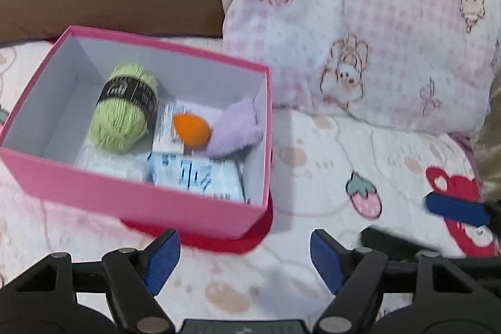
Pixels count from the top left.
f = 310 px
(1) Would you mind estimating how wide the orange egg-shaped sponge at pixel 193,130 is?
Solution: Maybe 39 millimeters.
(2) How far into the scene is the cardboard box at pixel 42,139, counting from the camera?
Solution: Roughly 350 millimeters from the viewpoint.
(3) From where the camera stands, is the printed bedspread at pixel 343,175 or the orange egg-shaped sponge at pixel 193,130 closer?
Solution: The orange egg-shaped sponge, I think.
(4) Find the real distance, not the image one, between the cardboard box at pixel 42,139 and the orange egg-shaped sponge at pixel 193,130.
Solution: It's about 204 millimeters.
